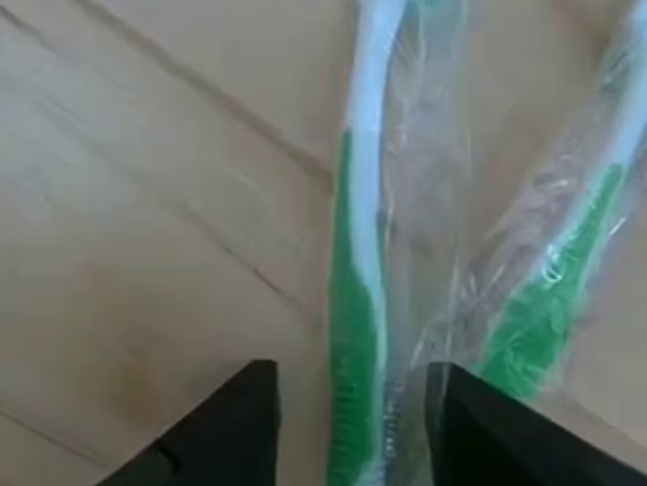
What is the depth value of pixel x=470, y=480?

8.2 centimeters

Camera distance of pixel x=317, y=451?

11.1 centimeters

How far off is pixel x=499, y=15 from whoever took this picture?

13.1 centimeters

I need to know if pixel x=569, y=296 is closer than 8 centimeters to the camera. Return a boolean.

false

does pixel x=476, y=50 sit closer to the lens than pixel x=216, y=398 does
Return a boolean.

false

